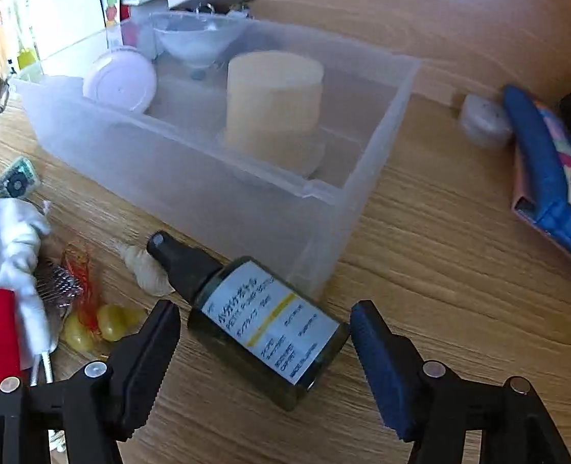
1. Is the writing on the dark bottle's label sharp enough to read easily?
No, the image is too soft for the small writing on the label to be read easily.
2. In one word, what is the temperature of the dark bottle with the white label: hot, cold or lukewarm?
I can't tell the bottle's temperature from a photo.
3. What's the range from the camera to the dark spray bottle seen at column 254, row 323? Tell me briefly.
Roughly 9.2 cm.
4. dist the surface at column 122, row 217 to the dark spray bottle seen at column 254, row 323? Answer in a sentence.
The distance is about 11.5 cm.
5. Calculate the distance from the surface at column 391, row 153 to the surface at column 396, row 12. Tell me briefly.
16.0 cm or so.
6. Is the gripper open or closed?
The gripper is open, with a gap between its two black fingers.
